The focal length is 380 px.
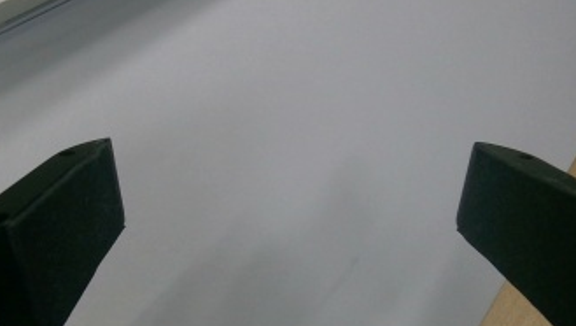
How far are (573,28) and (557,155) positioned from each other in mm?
102

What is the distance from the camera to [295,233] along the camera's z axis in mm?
145

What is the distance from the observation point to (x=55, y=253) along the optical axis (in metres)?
0.071

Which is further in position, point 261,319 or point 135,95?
point 135,95

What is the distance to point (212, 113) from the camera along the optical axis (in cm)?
17.4

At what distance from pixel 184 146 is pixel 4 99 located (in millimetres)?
90

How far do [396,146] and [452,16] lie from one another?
0.351ft

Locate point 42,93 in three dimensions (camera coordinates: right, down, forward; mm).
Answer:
(-116, -33, 172)

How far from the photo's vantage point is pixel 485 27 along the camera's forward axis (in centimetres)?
22.5

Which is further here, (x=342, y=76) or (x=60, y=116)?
(x=342, y=76)

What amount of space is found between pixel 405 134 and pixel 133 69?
134mm

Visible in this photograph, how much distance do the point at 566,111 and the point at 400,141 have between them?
0.090m

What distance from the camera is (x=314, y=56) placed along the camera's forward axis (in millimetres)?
200

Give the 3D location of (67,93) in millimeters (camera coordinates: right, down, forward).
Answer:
(-104, -33, 173)

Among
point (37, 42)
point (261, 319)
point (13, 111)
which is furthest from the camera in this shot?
point (37, 42)

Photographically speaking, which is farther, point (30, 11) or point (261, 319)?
point (30, 11)

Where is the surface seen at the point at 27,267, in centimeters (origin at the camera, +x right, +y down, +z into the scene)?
(-4.6, 1.8, 6.3)

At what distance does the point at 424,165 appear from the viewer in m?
0.168

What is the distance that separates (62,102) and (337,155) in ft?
0.421

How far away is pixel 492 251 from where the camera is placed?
80mm

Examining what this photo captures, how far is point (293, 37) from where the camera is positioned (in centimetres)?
20.6

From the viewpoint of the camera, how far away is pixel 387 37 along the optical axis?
0.213 m

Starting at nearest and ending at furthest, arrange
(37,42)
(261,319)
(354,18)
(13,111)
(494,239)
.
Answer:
1. (494,239)
2. (261,319)
3. (13,111)
4. (37,42)
5. (354,18)
